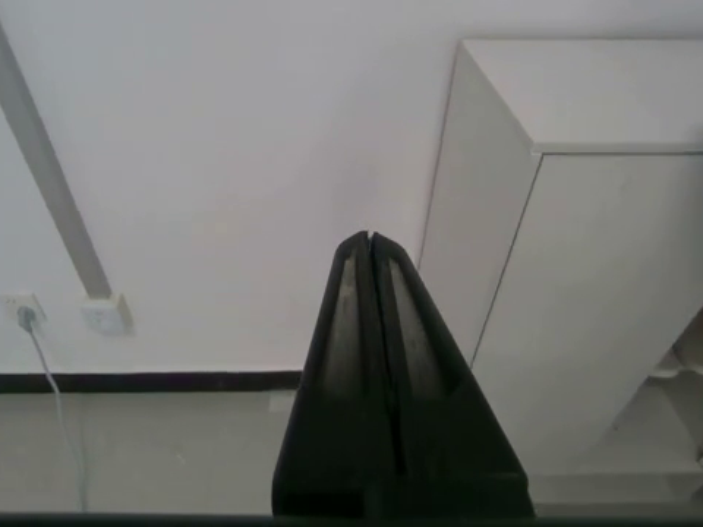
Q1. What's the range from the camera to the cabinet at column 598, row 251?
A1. It's about 43.0 cm away.

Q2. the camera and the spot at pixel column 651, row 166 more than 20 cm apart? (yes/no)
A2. Yes.

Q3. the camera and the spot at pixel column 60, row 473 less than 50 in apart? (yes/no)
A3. Yes.

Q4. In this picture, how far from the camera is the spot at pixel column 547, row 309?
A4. Depth: 48.0 cm.

